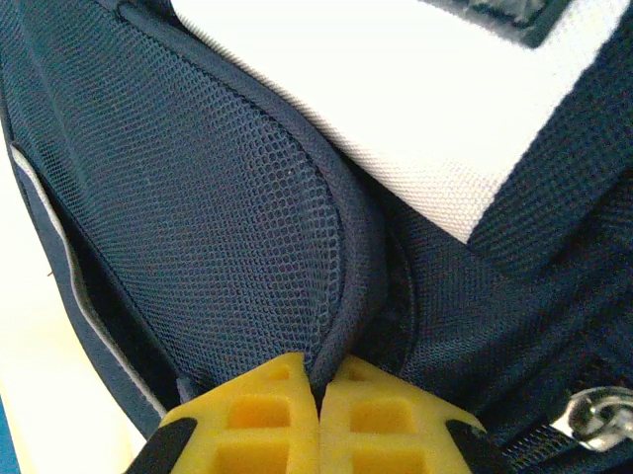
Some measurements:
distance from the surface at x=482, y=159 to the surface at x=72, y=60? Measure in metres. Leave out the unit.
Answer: 0.163
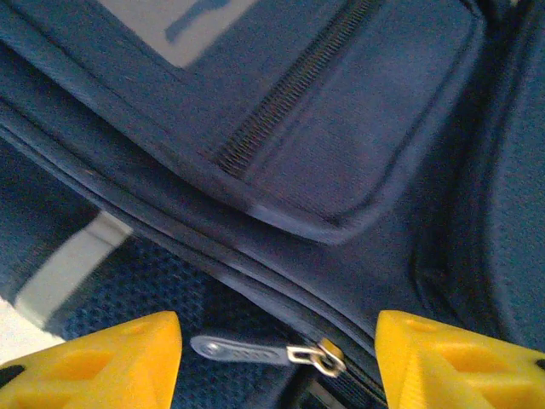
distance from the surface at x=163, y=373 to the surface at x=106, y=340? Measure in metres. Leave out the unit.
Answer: 0.017
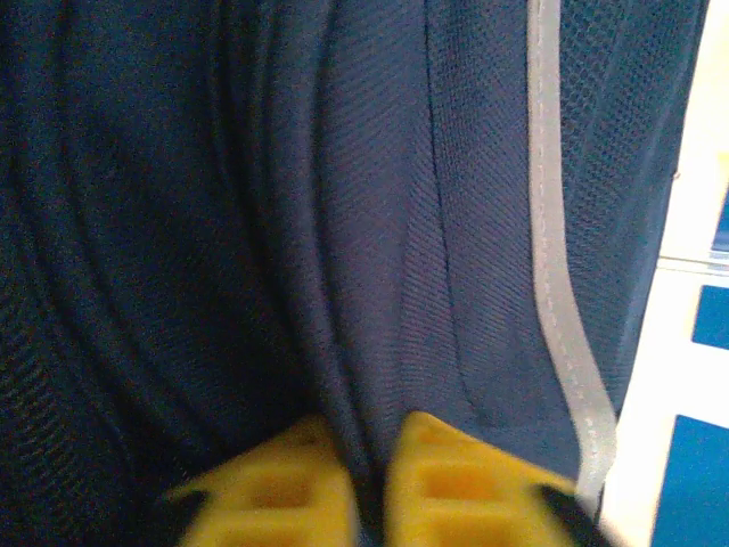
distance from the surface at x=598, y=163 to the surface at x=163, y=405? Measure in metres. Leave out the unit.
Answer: 0.102
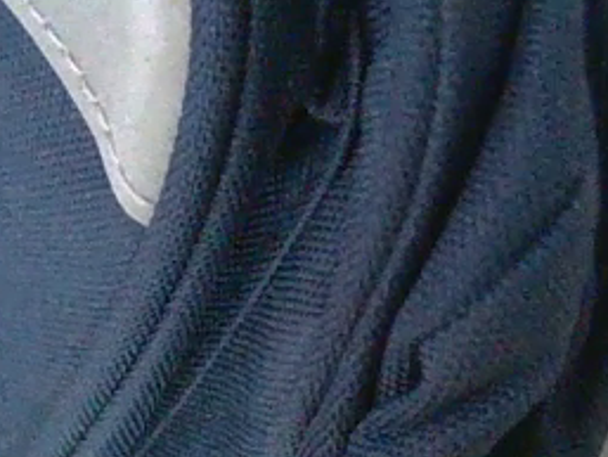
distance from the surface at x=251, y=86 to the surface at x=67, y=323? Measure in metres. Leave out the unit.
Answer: 0.039
